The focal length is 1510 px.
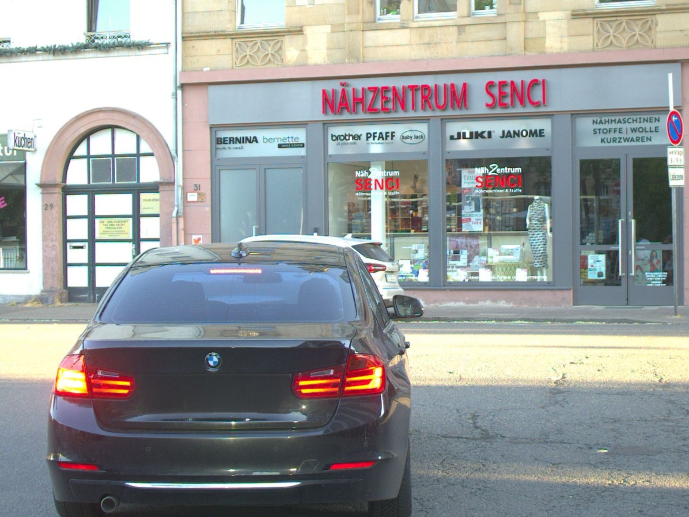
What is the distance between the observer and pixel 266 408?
672 cm

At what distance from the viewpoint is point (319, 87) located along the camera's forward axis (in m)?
29.4

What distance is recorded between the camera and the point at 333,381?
22.3 feet

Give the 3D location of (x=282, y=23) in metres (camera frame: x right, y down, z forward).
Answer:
(-1.24, -4.64, 30.01)

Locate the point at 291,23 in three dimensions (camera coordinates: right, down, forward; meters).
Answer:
(-1.05, -4.63, 30.01)

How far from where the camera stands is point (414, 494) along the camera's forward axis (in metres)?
7.39

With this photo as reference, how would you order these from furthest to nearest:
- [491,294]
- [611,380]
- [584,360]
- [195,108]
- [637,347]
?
[195,108] → [491,294] → [637,347] → [584,360] → [611,380]

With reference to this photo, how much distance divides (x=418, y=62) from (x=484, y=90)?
1376 mm

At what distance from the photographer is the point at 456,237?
2857 centimetres

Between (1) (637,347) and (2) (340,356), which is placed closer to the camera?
(2) (340,356)

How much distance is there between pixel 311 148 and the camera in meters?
29.8

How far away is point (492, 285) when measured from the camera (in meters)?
28.3

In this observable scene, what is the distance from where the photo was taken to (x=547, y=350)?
55.3 feet

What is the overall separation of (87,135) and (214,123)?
293 centimetres

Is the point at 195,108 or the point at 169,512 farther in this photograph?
the point at 195,108

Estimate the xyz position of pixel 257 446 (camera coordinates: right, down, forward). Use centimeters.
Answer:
(-38, 82, 669)

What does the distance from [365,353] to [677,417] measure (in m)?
5.17

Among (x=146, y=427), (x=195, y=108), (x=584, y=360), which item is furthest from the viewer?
(x=195, y=108)

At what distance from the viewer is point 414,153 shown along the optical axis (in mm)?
28856

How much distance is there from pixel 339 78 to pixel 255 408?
75.1 feet

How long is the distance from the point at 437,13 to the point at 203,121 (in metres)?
5.18

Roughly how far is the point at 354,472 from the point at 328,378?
0.43m
